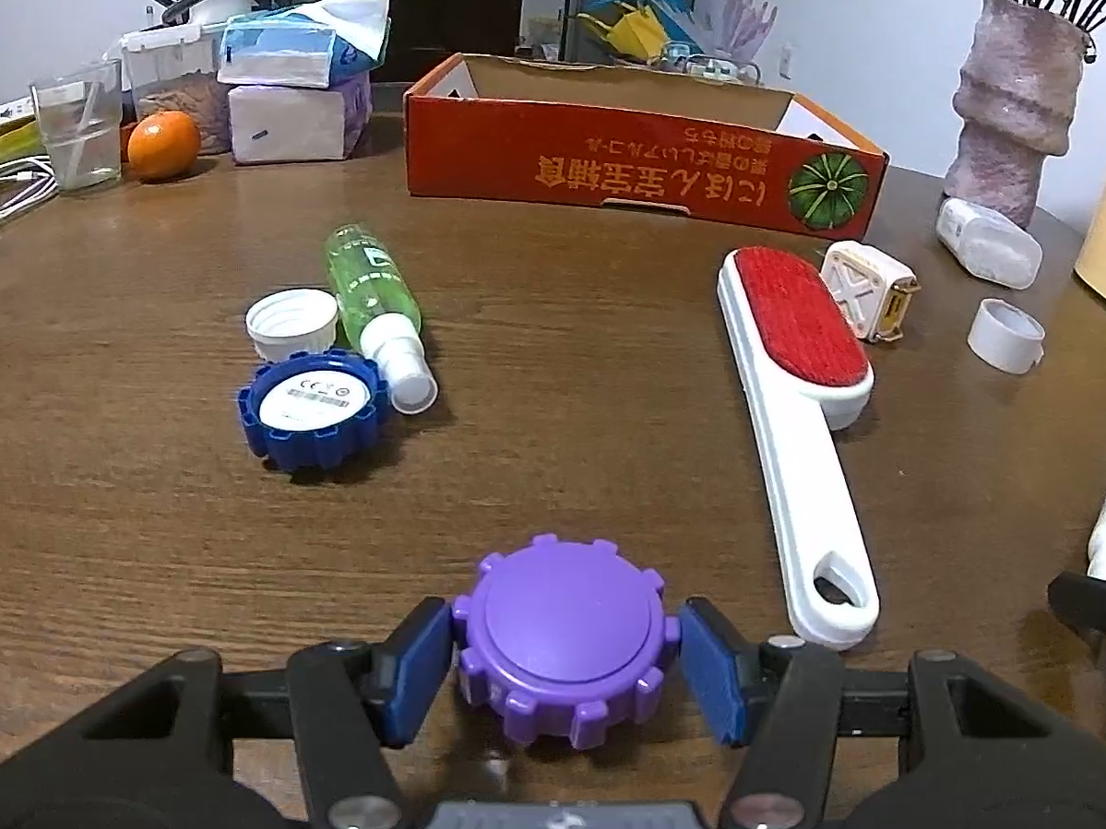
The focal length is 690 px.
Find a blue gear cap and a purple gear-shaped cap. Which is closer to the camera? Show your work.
Blue gear cap: at (315, 408), depth: about 22.1 cm
Purple gear-shaped cap: at (564, 642), depth: about 14.0 cm
Comparison: 14.0 < 22.1
Closer to the camera: purple gear-shaped cap
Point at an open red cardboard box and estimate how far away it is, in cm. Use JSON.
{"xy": [647, 153], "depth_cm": 40.8}
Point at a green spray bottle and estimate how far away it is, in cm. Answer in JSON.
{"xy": [379, 310], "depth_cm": 25.8}
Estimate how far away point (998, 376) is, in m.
0.33
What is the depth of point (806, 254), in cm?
41.6
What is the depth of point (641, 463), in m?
0.24
